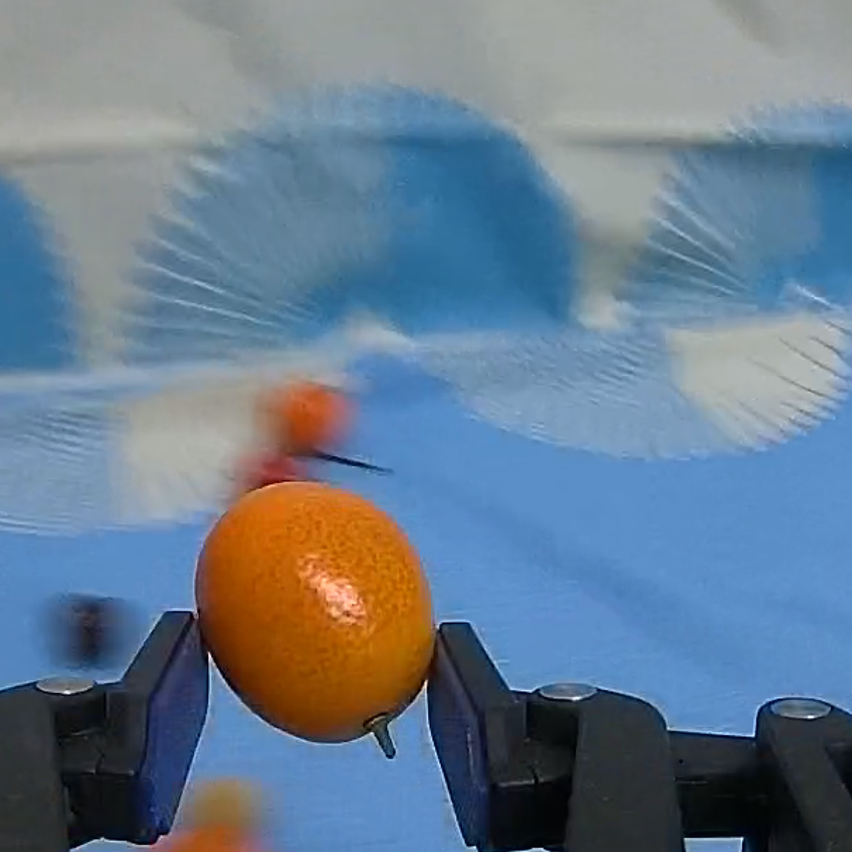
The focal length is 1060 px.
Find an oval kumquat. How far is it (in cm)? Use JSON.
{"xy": [313, 609], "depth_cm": 12.9}
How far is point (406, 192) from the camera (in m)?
0.593
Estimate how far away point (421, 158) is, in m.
0.588
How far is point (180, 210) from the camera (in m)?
0.580
